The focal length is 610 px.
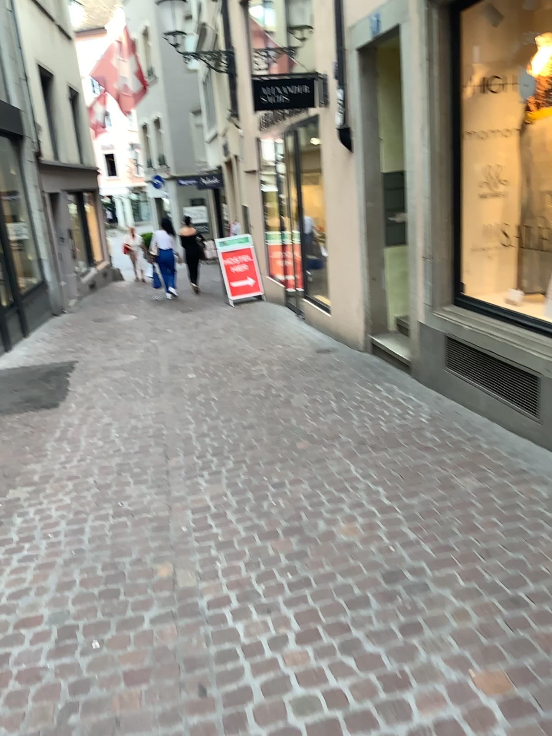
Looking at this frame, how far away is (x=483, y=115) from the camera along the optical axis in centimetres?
431

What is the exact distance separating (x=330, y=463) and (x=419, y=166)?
2.21 metres

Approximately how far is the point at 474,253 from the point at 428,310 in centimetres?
56

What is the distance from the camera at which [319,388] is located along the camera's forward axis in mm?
4852

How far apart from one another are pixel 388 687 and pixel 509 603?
0.62 m

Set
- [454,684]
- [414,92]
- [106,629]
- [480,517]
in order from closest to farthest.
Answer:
[454,684]
[106,629]
[480,517]
[414,92]

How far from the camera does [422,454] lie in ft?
11.9

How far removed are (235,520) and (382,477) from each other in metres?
0.86

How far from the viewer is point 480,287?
4.66 meters

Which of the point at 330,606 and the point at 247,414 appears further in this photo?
the point at 247,414

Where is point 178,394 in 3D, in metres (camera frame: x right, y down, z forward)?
(-0.78, 0.28, 4.98)

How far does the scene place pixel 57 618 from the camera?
2.41 meters

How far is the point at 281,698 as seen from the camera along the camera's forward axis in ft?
6.33

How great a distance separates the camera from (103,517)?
324cm

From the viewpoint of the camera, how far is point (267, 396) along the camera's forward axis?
189 inches

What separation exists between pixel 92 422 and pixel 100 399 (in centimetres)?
42

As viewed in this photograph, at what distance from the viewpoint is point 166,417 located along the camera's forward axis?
4.58 meters

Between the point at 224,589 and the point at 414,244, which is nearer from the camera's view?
the point at 224,589

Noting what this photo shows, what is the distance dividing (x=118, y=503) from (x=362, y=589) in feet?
5.12

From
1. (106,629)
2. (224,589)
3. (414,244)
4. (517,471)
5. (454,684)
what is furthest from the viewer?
(414,244)

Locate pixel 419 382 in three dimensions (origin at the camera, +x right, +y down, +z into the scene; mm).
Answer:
(1127, 175, 4770)

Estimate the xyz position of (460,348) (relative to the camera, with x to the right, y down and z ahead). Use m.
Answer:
(1.32, -0.09, 4.36)

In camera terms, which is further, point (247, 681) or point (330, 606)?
point (330, 606)
